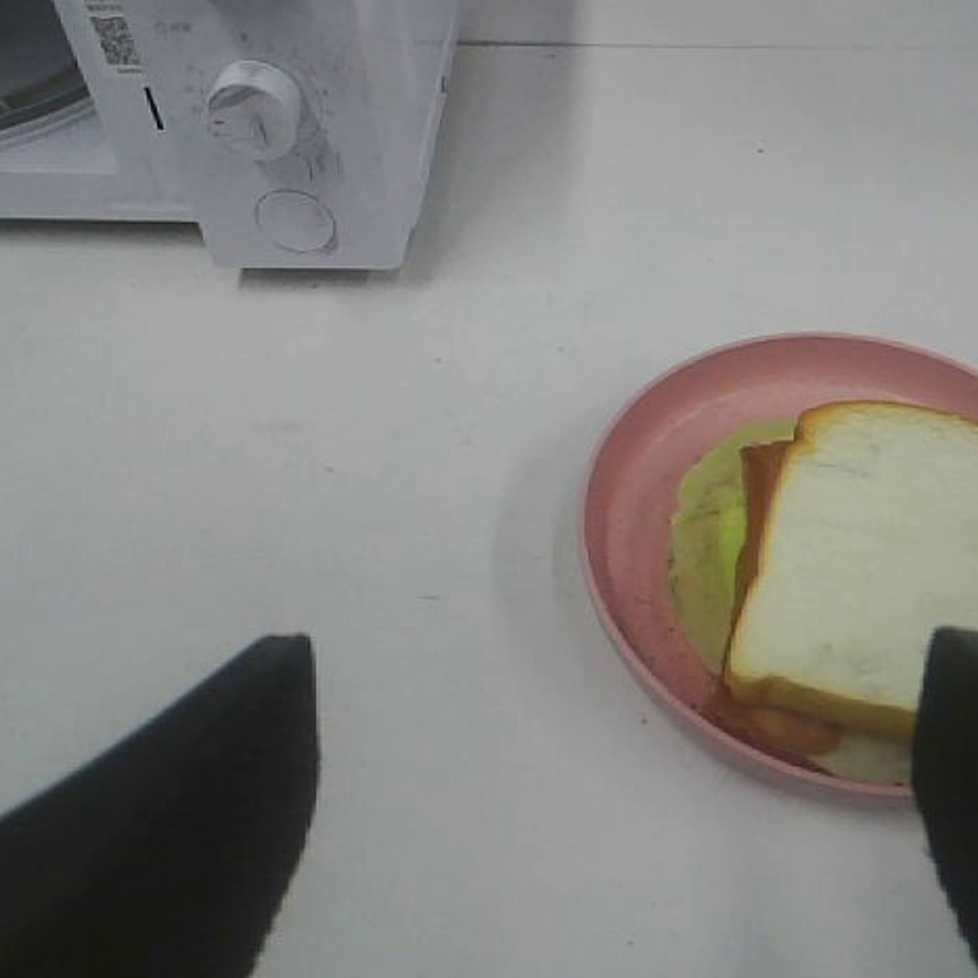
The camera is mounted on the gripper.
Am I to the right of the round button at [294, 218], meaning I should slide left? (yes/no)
yes

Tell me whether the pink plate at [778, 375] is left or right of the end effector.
right

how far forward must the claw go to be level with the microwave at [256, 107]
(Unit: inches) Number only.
13.7

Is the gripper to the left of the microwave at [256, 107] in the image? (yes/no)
no

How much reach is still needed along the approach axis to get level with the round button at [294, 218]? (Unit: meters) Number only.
0.395

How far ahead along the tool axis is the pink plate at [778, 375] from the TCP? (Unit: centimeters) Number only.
34.2

